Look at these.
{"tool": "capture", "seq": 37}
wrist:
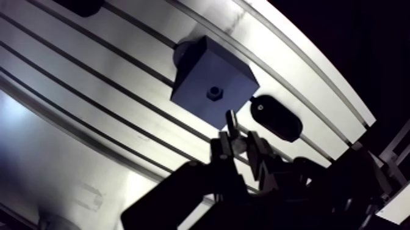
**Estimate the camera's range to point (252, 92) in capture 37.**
26.1 centimetres

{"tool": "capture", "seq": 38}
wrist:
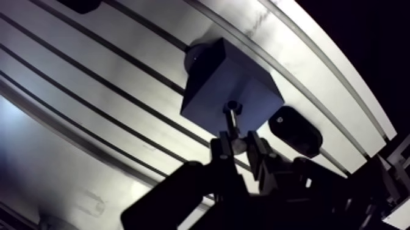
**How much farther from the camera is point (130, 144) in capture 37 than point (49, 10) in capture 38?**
15.5 centimetres

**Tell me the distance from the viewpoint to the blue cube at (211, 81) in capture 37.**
25.5 centimetres

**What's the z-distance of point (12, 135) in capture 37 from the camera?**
38.1 centimetres

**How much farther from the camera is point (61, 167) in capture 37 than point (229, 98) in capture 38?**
20.2 centimetres

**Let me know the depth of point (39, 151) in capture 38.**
36.6 centimetres

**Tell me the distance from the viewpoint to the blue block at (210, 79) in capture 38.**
20.8 centimetres

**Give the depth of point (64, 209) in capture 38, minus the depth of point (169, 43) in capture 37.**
16.7 centimetres

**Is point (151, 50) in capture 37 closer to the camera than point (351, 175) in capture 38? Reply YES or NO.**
YES

